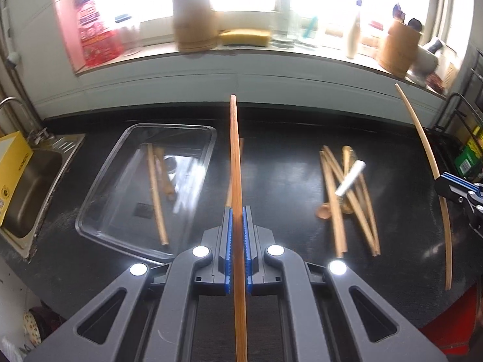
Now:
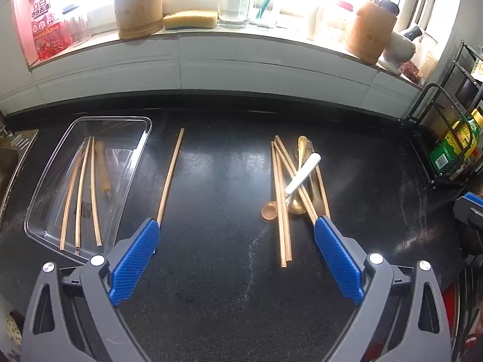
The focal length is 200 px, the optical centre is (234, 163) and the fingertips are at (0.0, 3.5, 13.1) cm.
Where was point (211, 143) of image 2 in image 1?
[266, 152]
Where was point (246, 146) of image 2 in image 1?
[296, 155]
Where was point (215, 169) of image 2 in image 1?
[270, 174]
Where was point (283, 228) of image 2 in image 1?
[338, 225]
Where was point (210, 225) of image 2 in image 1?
[272, 223]
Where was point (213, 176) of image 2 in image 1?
[269, 181]
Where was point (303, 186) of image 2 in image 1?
[350, 190]
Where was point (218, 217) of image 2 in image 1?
[278, 216]
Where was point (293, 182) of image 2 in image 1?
[342, 186]
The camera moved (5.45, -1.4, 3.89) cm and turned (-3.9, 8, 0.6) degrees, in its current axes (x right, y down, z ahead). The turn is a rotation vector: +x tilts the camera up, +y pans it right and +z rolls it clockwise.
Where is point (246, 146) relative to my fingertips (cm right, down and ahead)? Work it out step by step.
Same point in image 1: (296, 155)
Lens distortion: too large to triangulate
Depth ≈ 37.4 cm
Right of the camera = (x − centre x) × depth ÷ focal length = (246 − 234) × 37.4 ÷ 200 = 2.2 cm
Down from the camera = (y − centre y) × depth ÷ focal length = (146 − 163) × 37.4 ÷ 200 = -3.2 cm
Offset = (right, down, depth) − fingertips = (2.2, -3.2, 37.4) − (0.0, 3.5, 13.1) = (2.2, -6.7, 24.3) cm
Between the fingers? no
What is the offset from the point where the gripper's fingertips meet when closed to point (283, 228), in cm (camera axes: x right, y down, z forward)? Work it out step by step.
Same point in image 1: (338, 225)
Lens distortion: too large to triangulate
Depth ≈ 26.0 cm
Right of the camera ≈ 6.8 cm
Down from the camera ≈ 9.0 cm
Offset = (right, down, depth) − fingertips = (6.8, 9.0, 26.0) − (0.0, 3.5, 13.1) = (6.8, 5.5, 12.9) cm
Between the fingers? no
